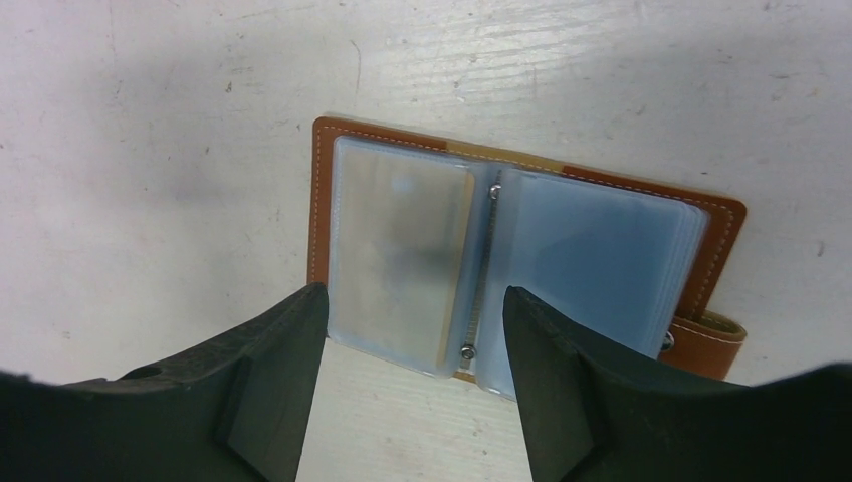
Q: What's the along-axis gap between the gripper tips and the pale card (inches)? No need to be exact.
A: 1
